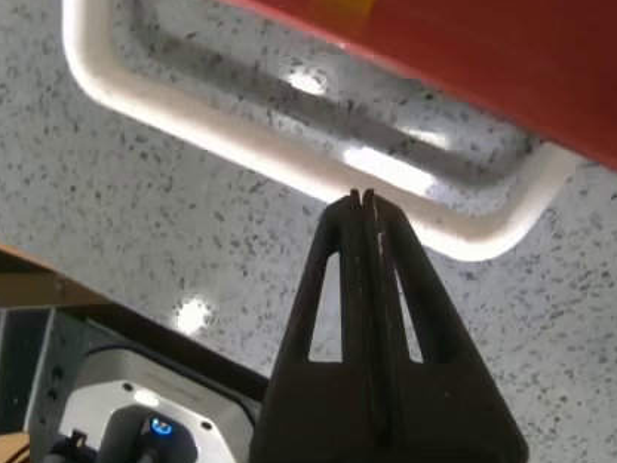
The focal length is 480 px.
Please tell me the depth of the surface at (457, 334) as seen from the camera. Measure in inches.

Its depth is about 3.3 in.

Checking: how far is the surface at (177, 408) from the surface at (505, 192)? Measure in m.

Just about 0.268 m.

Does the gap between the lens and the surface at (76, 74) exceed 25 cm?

no

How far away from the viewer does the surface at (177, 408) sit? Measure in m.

Somewhere near 0.335 m.

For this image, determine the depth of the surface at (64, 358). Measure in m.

It's about 0.356 m away.

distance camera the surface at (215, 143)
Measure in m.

Maybe 0.150 m.

